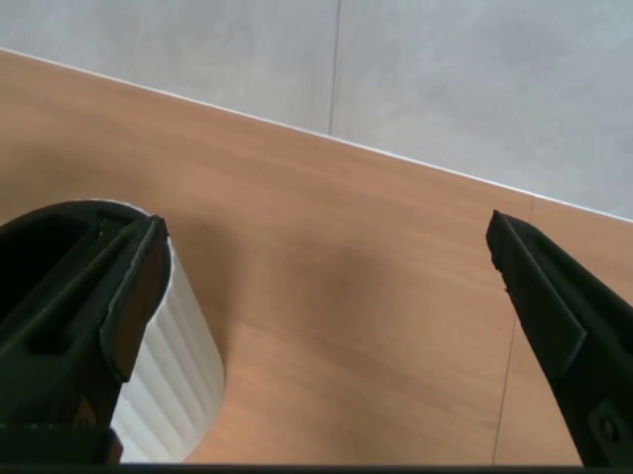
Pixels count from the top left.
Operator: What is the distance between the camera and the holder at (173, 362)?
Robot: Its depth is about 0.302 meters.
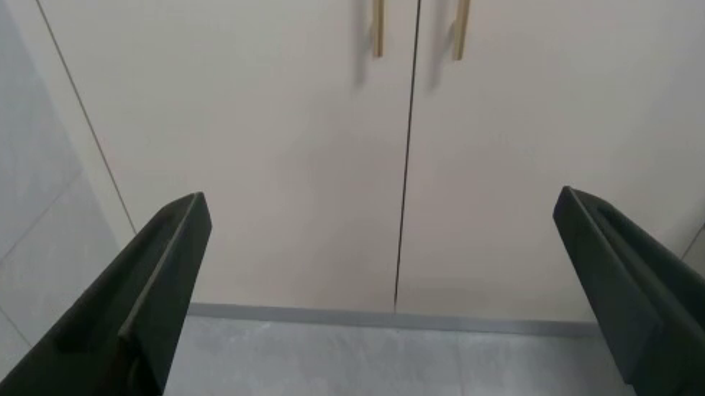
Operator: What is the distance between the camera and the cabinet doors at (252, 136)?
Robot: Its depth is about 0.613 meters.
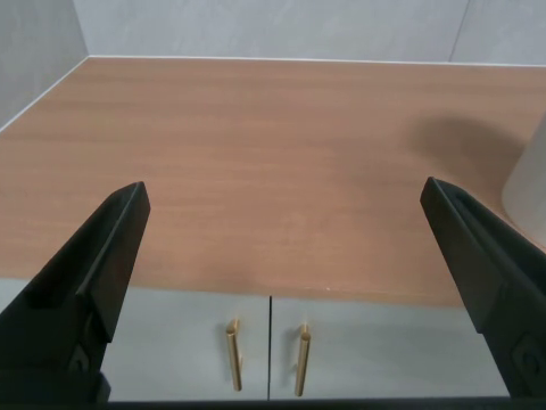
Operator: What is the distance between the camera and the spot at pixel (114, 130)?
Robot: Its depth is about 0.573 meters.
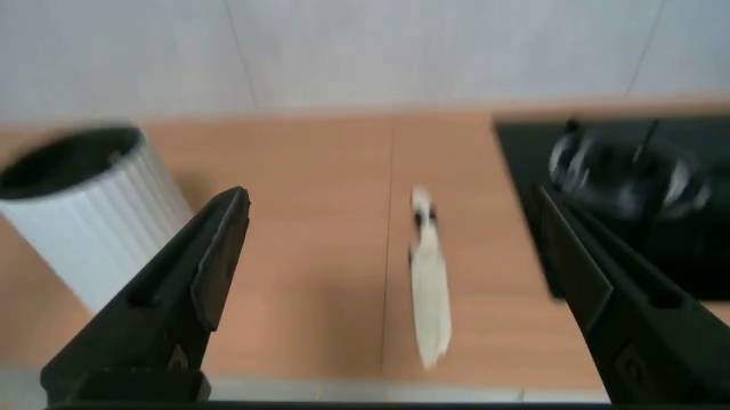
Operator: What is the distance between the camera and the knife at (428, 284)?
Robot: Its depth is about 0.450 meters.
